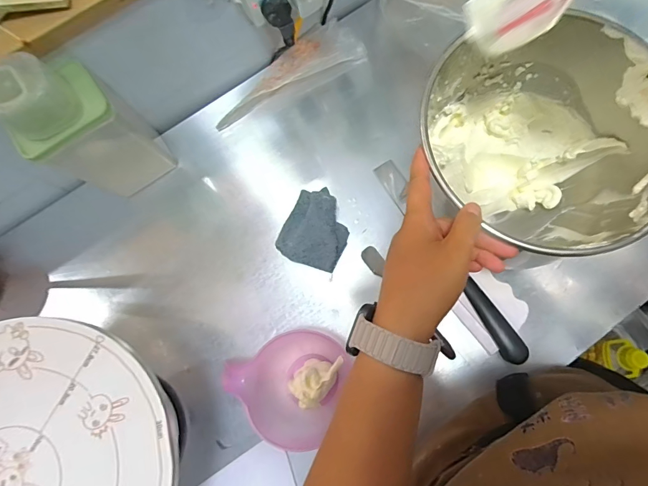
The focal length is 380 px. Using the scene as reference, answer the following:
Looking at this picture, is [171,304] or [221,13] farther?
[171,304]

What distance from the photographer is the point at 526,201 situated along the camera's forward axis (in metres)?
0.48

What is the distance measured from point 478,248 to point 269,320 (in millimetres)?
312

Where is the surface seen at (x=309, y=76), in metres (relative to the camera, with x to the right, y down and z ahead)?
(-0.018, -0.250, 0.578)

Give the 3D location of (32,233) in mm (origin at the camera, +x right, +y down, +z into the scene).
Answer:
(-424, -14, 621)

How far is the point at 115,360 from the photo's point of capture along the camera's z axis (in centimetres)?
38.8

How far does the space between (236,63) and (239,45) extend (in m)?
0.03

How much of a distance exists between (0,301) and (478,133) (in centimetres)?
68.7

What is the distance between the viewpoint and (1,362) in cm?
40.2

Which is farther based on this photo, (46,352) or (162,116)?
(162,116)

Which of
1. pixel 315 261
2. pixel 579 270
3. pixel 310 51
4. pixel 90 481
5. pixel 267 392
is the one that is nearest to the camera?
pixel 90 481

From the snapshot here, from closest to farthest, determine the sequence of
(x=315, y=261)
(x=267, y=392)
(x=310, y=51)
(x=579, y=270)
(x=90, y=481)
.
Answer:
(x=90, y=481) → (x=267, y=392) → (x=315, y=261) → (x=310, y=51) → (x=579, y=270)

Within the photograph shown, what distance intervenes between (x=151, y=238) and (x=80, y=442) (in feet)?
0.95

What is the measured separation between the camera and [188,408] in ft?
1.71

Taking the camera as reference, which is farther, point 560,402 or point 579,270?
point 579,270

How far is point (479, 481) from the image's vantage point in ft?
0.79

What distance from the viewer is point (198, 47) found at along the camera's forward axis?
524mm

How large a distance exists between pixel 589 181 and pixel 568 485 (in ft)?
1.17

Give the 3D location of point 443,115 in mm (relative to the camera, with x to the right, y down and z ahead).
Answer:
(146, -155, 448)

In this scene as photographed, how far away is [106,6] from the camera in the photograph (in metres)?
0.42

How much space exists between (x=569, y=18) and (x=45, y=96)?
505 mm

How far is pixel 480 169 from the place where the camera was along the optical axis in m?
0.49

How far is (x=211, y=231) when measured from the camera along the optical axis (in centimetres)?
56.9
